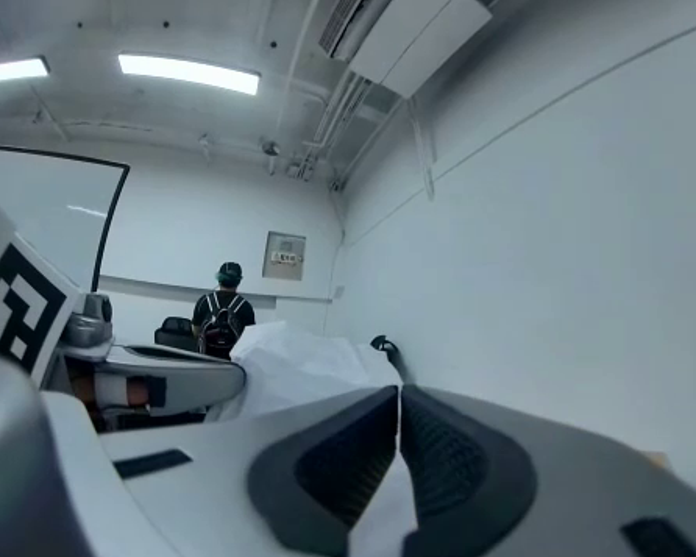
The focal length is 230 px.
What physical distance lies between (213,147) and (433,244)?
300.4 centimetres

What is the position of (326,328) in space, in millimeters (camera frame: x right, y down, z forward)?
(-280, 644, 3070)

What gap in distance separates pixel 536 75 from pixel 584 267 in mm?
1079

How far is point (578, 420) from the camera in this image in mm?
514

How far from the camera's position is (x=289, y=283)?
2.98 m

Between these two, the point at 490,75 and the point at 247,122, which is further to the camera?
the point at 247,122

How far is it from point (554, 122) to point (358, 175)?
2504 mm

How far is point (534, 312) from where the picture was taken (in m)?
0.76

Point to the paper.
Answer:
[376,517]

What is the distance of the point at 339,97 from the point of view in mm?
1944

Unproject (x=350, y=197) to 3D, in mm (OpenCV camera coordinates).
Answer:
(8, -1093, 3100)

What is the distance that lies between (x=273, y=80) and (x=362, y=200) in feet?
5.23

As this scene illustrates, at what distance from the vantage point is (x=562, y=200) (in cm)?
66.5

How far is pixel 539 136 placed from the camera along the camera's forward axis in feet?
2.48

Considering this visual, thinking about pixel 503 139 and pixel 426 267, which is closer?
pixel 503 139

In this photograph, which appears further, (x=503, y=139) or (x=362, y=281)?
(x=362, y=281)

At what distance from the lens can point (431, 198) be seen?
4.927 feet

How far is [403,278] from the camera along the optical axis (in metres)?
1.72
